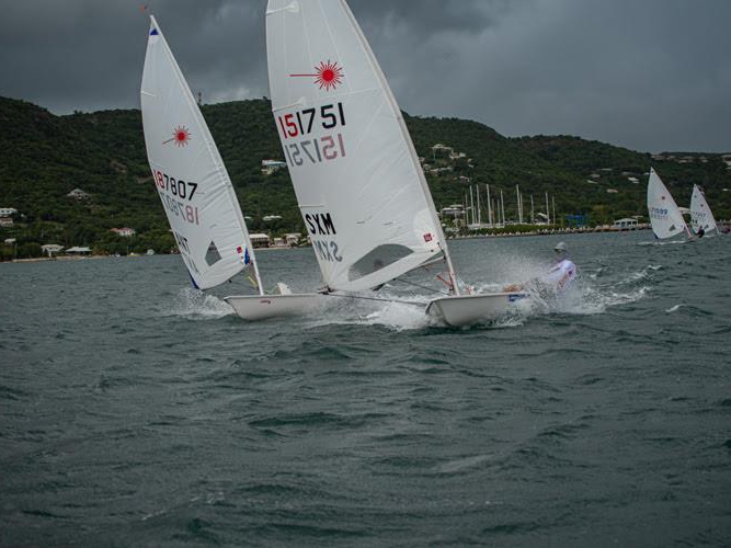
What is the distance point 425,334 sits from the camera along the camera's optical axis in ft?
47.7

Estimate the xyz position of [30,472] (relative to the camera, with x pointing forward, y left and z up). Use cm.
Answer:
(737, 301, -178)

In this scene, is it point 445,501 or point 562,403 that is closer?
point 445,501

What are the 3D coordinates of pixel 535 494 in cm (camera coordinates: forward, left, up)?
(625, -131, -170)

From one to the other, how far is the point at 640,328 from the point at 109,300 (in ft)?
68.0

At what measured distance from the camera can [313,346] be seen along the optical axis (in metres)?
13.9

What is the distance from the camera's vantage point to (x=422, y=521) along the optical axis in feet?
19.1

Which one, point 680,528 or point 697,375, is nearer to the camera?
point 680,528

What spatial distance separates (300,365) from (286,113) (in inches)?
199

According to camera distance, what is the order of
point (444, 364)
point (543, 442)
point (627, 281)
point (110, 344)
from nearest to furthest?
point (543, 442)
point (444, 364)
point (110, 344)
point (627, 281)

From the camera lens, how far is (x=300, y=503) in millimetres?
6295

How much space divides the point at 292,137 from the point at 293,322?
433 centimetres

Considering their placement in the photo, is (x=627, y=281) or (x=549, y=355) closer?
(x=549, y=355)

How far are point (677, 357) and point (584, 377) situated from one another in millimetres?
1795

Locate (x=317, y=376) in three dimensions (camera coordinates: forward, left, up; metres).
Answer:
(11.43, 0.67, -1.43)

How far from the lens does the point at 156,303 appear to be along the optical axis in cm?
2752

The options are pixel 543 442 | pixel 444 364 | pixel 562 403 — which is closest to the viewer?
pixel 543 442

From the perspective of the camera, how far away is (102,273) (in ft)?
192

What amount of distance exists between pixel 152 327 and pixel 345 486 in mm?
13548

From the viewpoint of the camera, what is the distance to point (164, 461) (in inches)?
296

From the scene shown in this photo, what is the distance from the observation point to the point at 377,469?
22.9 ft

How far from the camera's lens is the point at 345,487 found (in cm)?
659

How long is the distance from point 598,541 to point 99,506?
3.76 m
